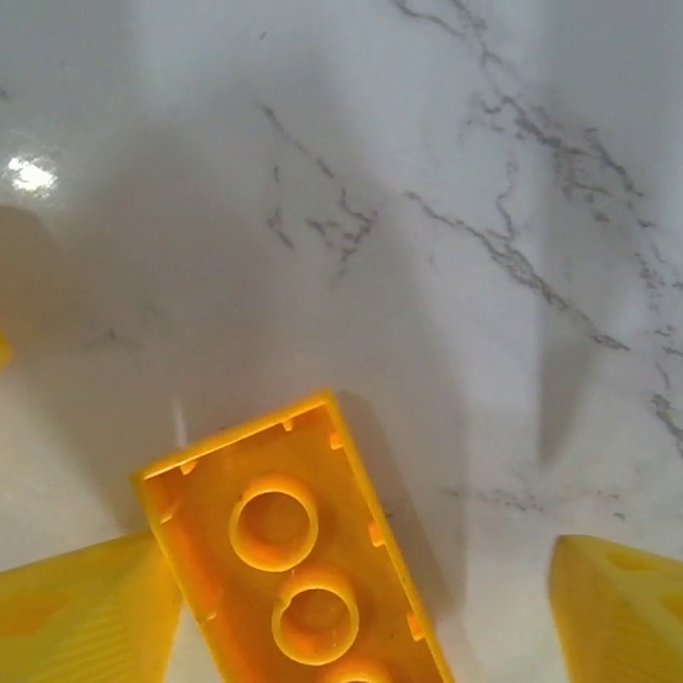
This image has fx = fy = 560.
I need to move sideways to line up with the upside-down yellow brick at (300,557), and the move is 11mm to the left.
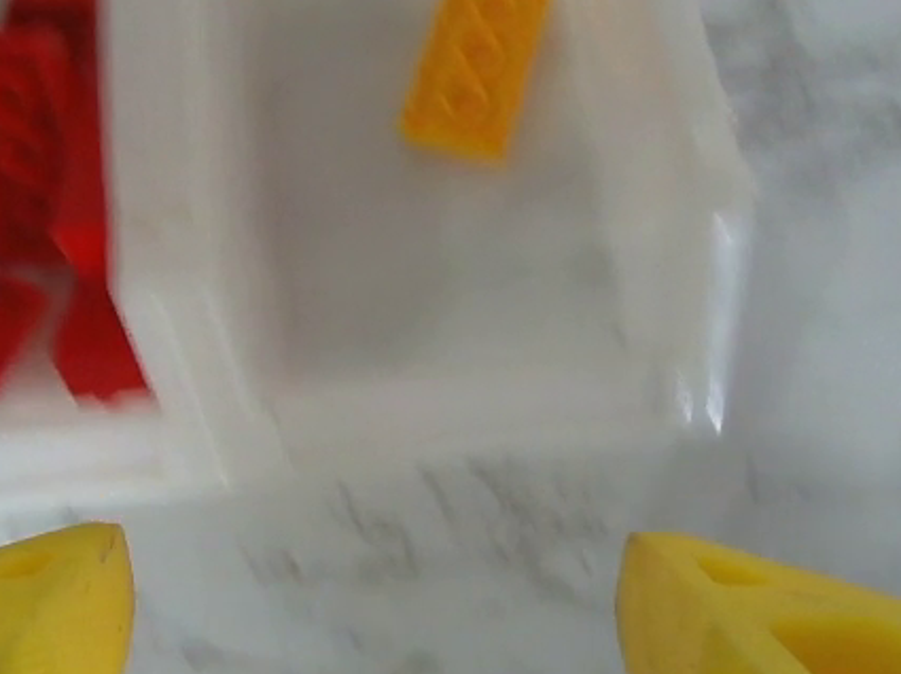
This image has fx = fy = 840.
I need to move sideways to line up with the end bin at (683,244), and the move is 66mm to the right.
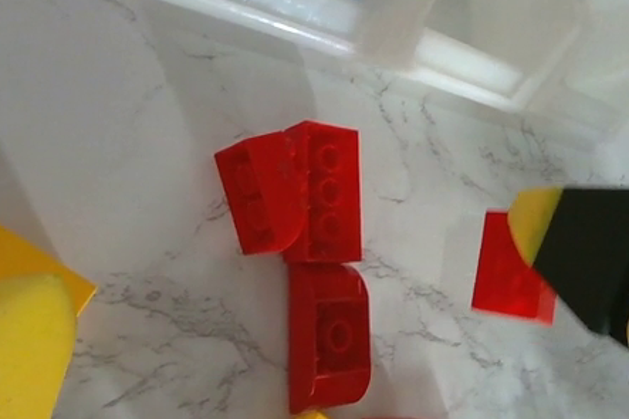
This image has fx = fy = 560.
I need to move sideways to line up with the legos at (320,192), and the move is 15mm to the left.
